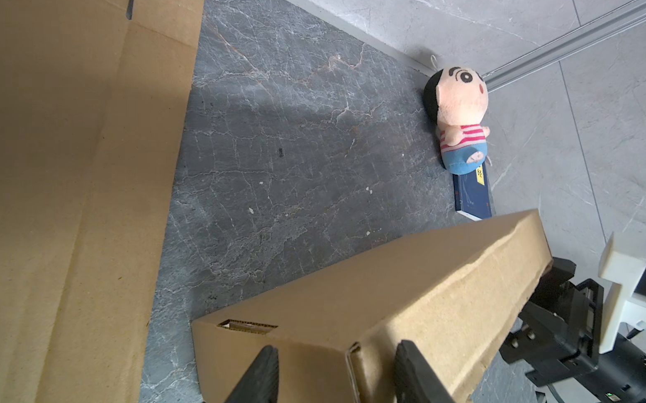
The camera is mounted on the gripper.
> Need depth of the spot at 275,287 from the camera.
approximately 24.7 centimeters
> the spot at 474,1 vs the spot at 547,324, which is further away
the spot at 474,1
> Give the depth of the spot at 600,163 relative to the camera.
approximately 55.6 centimeters
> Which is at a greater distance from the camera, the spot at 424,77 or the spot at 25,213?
the spot at 424,77
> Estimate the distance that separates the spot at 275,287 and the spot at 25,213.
approximately 16.1 centimeters
